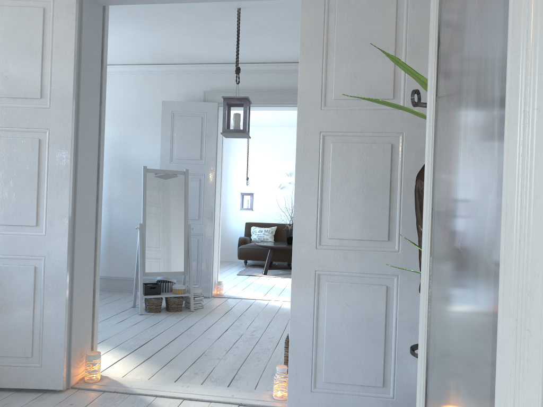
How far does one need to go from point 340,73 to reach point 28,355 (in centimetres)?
231

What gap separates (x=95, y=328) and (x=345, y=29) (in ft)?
7.61

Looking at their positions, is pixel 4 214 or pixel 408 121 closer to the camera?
pixel 408 121

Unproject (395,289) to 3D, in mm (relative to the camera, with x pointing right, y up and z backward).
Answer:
(624, -391, -2370)

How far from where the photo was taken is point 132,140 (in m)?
5.88

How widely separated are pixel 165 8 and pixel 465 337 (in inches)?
139

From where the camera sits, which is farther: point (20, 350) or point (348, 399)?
point (20, 350)

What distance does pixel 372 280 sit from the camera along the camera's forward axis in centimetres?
239

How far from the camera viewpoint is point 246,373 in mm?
3083

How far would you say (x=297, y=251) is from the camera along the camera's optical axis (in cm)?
244

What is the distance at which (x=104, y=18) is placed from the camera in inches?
117

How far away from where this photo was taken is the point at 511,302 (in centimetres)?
41

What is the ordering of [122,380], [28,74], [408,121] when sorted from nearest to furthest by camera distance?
[408,121] < [28,74] < [122,380]

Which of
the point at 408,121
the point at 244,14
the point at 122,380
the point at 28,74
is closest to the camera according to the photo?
the point at 408,121

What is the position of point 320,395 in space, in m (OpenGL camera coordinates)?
(0.25, -0.94, -2.42)

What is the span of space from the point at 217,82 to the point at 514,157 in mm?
5593

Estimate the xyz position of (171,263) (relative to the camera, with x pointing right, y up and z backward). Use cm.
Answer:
(-105, -54, -493)

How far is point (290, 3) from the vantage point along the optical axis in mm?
3940

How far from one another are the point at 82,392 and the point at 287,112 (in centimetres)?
637

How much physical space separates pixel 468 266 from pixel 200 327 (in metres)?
2.44

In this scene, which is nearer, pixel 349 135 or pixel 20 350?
pixel 349 135

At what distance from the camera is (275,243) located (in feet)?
27.5

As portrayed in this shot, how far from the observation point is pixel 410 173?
2.36 m
